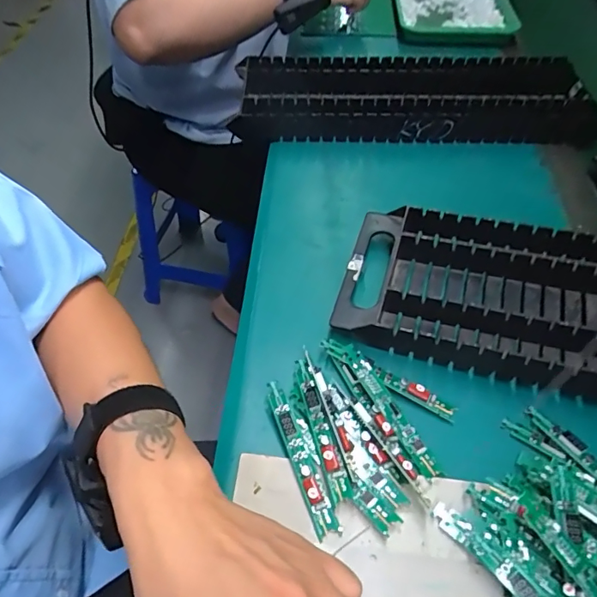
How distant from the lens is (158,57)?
62.3 centimetres

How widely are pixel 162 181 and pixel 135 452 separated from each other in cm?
79.7

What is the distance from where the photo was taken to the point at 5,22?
2179 mm

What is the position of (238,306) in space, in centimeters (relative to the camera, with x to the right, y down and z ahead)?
(-15.4, 2.1, 121.2)

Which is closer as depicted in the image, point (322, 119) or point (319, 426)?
point (319, 426)

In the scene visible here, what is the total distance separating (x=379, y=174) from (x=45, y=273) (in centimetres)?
34.3

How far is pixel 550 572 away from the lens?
28.0 centimetres

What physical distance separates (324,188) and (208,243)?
0.982 m

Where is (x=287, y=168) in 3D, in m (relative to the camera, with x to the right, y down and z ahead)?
(-0.013, -0.142, 0.534)

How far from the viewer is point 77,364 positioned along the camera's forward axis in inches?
12.83

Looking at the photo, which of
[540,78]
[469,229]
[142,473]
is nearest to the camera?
[142,473]

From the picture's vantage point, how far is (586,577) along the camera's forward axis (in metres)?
0.265

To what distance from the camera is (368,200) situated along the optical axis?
49.4 cm

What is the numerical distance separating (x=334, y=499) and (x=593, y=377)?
19.4cm

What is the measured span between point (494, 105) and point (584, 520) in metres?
0.462

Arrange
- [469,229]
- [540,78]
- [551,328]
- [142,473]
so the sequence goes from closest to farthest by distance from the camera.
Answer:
[142,473]
[551,328]
[469,229]
[540,78]

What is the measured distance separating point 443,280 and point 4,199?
13.67 inches

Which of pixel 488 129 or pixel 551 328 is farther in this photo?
pixel 488 129

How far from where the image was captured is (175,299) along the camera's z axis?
1288mm

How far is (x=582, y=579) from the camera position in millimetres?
265

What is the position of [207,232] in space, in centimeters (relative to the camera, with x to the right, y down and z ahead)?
(-27.2, -19.6, 142.3)

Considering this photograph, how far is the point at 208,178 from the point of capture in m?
0.918

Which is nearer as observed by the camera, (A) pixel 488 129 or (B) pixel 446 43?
(A) pixel 488 129
